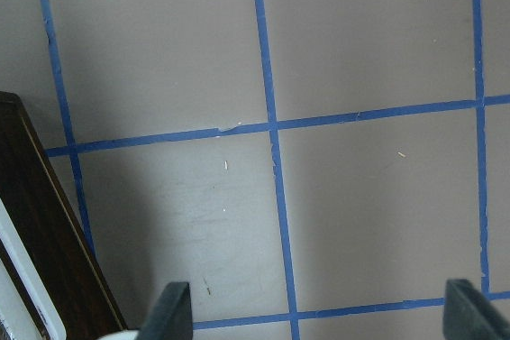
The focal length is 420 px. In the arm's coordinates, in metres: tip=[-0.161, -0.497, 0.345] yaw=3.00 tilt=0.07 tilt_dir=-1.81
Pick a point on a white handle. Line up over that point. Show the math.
White handle: pixel (7, 234)
Spot straight below the gripper: (301, 180)
Offset right in the image: about -0.242 m
Offset up in the image: about -0.021 m
Image right, in the arm's axes = (cos(yaw), sin(yaw)) = (cos(3.00), sin(3.00)) = (-0.990, 0.141)
Image up, in the arm's axes = (-sin(yaw), cos(yaw)) = (-0.141, -0.990)
Move = offset right * image right + offset up * image up = -0.242 * (-0.990, 0.141) + (-0.021) * (-0.141, -0.990) = (0.243, -0.013) m
New position = tip + move = (-0.161, -0.497) + (0.243, -0.013) = (0.082, -0.510) m
Distance to move = sqrt(0.243^2 + (-0.013)^2) = 0.243 m
Already lined up (within 0.02 m)? 0.243 >= 0.02, so no
